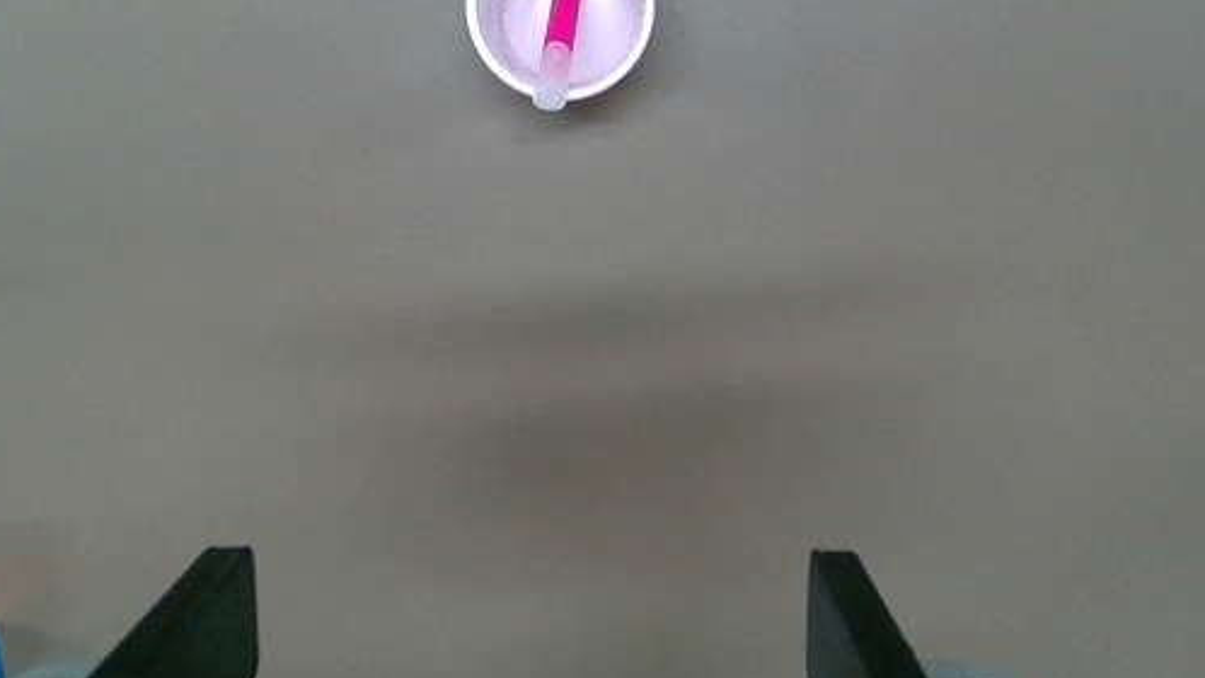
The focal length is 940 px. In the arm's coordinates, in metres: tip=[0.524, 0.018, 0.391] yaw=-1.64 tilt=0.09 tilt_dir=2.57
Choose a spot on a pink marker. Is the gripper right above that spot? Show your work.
Pink marker: pixel (552, 78)
Going straight down, the gripper lands at: (607, 209)
Offset right in the image: about -0.022 m
Offset up in the image: about 0.080 m
Image right, in the arm's axes = (cos(yaw), sin(yaw)) = (cos(-1.64), sin(-1.64)) = (-0.069, -0.998)
Image up, in the arm's axes = (-sin(yaw), cos(yaw)) = (0.998, -0.069)
Move = offset right * image right + offset up * image up = -0.022 * (-0.069, -0.998) + 0.080 * (0.998, -0.069) = (0.081, 0.016) m
Target = tip + move = (0.524, 0.018) + (0.081, 0.016) = (0.605, 0.034) m
Length of the move = sqrt(0.081^2 + 0.016^2) = 0.083 m
Lined up (within 0.02 m)? 0.083 >= 0.02, so no
